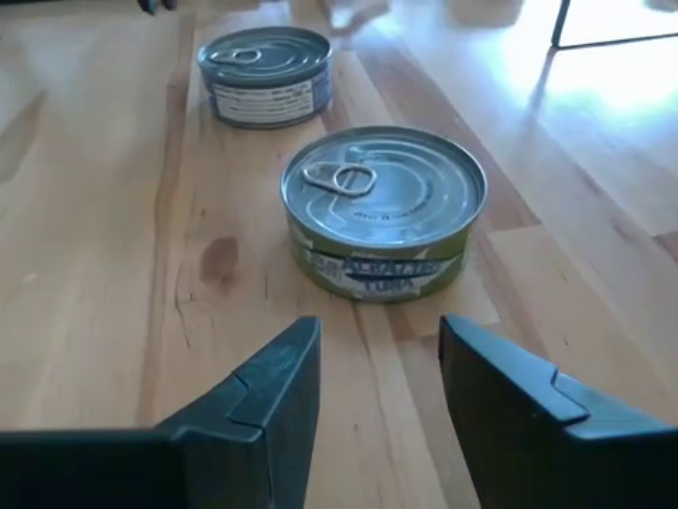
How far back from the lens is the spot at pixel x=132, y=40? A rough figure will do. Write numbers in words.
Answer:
four hundred ten millimetres
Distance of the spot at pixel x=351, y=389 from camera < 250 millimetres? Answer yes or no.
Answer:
yes
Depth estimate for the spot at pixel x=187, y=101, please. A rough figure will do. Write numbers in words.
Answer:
three hundred twenty-one millimetres
